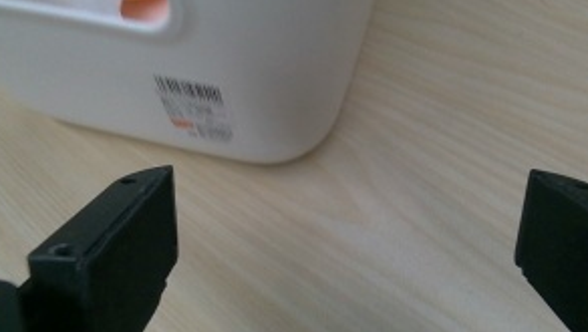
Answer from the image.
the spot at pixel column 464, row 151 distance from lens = 8 inches
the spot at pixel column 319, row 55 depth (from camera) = 6 inches
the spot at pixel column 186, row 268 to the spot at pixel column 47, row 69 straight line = 4 inches
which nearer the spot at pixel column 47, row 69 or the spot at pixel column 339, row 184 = the spot at pixel column 47, row 69
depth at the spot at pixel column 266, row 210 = 8 inches
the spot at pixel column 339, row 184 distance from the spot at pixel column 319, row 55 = 3 inches
